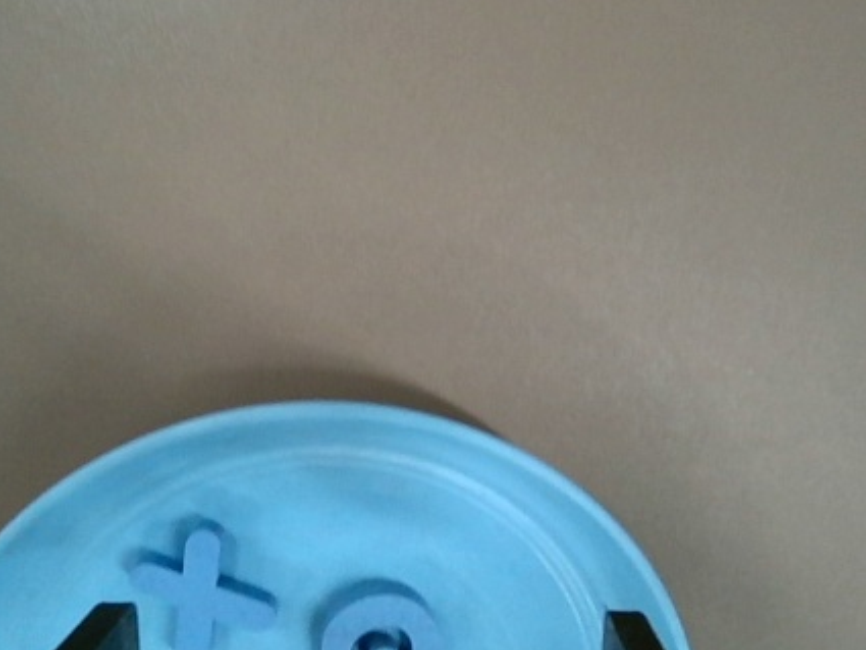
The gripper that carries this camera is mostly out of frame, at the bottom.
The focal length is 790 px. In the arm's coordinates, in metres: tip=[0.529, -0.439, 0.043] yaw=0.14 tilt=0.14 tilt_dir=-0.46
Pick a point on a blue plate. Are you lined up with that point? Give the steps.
Blue plate: at (327, 498)
Going straight down, the gripper lands at: (362, 557)
Offset right in the picture ≈ -0.009 m
Offset up in the picture ≈ 0.017 m
Picture right, in the arm's axes = (cos(yaw), sin(yaw)) = (cos(0.14), sin(0.14)) = (0.990, 0.140)
Picture up, in the arm's axes = (-sin(yaw), cos(yaw)) = (-0.140, 0.990)
Move = offset right × picture right + offset up × picture up = -0.009 × (0.990, 0.140) + 0.017 × (-0.140, 0.990) = (-0.011, 0.016) m
Goal = tip + move = (0.529, -0.439) + (-0.011, 0.016) = (0.518, -0.423) m
Length of the move = √((-0.011)² + 0.016²) = 0.019 m
Lined up (within 0.02 m)? 0.019 < 0.02, so yes
